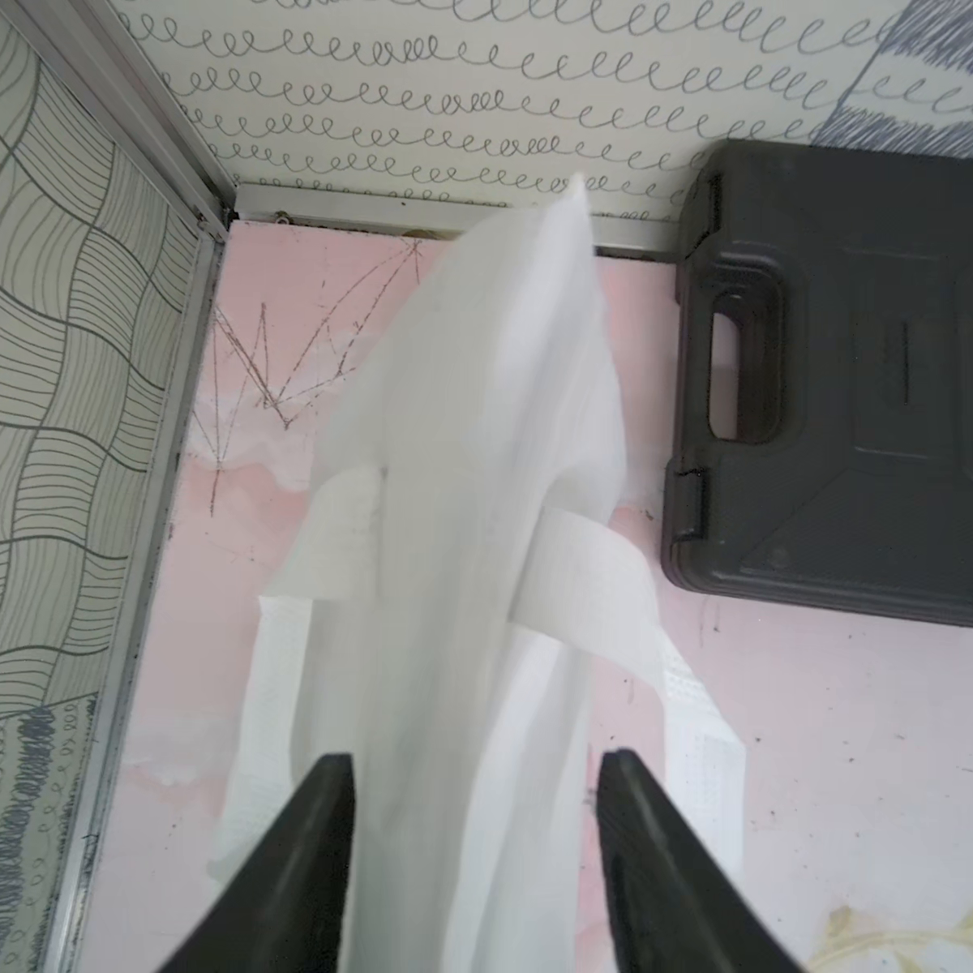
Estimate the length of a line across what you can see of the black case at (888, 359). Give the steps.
True span ≈ 22.8 cm
Endpoints: (874, 613), (900, 155)
Span in the image = √((900 − 874)² + (613 − 155)²) = 459 px
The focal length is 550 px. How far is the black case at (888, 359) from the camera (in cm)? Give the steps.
Depth = focal length × true span / span in the image = 550 × 22.8 / 459 = 27.3 cm
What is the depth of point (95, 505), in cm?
34.7
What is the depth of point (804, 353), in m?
0.276
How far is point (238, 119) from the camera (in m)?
0.345
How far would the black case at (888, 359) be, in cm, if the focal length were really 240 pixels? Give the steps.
Depth = focal length × true span / span in the image = 240 × 22.8 / 459 = 11.9 cm
